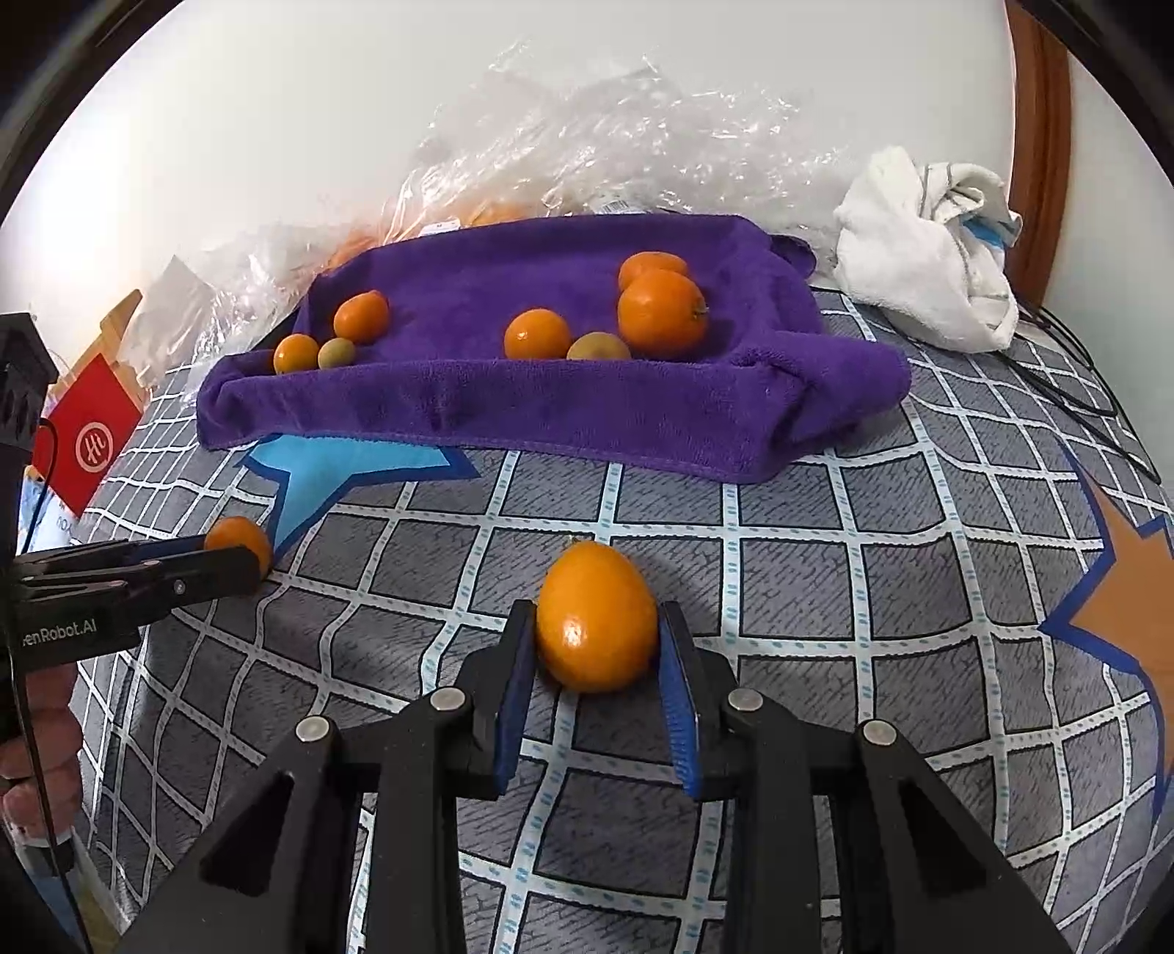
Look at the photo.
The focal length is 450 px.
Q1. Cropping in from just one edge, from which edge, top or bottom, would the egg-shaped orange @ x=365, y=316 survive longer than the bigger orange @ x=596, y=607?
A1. Bottom.

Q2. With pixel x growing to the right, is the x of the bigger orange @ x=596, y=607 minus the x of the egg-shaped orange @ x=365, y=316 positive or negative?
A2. Positive.

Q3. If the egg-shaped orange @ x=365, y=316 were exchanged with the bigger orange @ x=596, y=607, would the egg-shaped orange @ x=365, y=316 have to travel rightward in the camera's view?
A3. Yes.

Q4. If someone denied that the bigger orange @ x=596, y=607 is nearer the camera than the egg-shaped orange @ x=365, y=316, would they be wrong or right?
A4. Wrong.

